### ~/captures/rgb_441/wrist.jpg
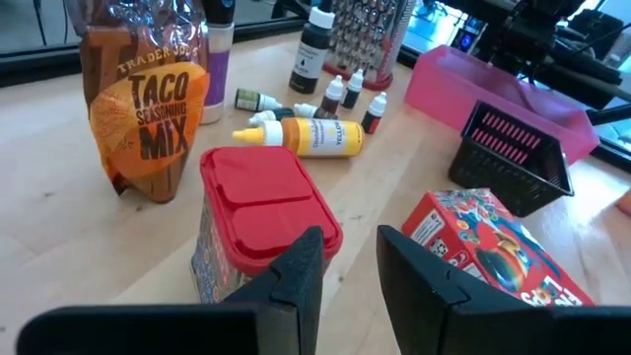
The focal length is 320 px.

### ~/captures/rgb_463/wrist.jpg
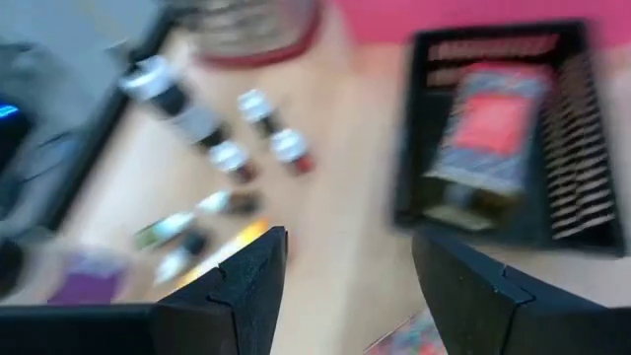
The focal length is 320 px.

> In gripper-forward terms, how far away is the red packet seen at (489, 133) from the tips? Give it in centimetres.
7.0cm.
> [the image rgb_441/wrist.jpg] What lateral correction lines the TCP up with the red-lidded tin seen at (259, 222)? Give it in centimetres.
Left: 3.2cm.
